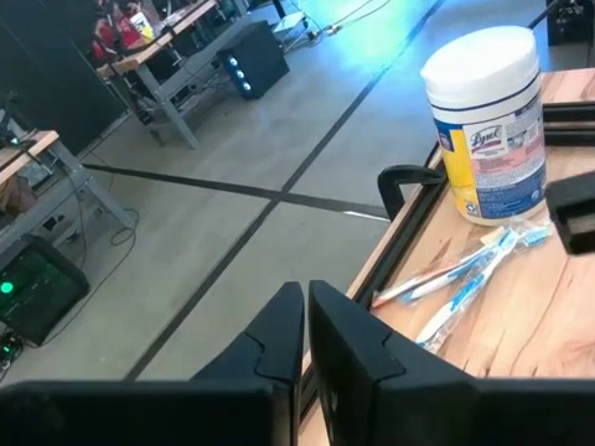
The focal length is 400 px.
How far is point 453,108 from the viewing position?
0.428 metres

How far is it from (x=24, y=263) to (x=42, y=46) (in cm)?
351.7

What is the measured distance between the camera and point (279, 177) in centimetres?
260.3

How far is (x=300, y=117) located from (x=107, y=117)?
340.5cm

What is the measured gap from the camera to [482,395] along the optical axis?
36 millimetres

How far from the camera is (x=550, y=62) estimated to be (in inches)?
85.33

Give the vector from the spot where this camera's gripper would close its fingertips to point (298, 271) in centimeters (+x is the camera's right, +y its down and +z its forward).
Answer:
(-0.4, 21.3, 180.7)

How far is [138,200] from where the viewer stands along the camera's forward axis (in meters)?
3.323

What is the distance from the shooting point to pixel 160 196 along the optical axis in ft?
10.493

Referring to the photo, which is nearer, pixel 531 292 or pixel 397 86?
pixel 531 292

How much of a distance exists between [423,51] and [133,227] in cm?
252.1

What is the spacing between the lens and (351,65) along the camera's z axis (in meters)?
3.355

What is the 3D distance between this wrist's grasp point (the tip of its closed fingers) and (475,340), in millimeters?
385

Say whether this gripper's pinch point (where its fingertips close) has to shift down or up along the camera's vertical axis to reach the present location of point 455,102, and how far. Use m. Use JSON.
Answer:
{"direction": "up", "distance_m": 0.144}

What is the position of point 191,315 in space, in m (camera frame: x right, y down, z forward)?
(-0.547, 0.475, 2.026)

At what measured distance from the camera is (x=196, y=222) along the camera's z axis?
2.668m

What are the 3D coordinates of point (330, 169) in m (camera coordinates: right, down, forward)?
(0.191, -0.322, 2.424)

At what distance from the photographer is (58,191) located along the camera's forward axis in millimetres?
2636

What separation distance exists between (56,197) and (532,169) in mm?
2883

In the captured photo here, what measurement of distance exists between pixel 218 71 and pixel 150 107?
942mm

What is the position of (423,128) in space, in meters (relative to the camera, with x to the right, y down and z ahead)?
(0.701, -0.532, 2.306)

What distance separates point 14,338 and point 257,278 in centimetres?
180.1

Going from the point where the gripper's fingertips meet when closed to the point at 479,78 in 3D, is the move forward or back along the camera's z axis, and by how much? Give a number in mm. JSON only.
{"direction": "forward", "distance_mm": 289}

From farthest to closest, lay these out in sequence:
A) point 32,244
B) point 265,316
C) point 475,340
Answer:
point 32,244, point 475,340, point 265,316

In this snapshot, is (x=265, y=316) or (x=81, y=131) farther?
(x=81, y=131)

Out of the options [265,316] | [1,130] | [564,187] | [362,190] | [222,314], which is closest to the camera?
[265,316]

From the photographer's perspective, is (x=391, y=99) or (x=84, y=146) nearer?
(x=391, y=99)
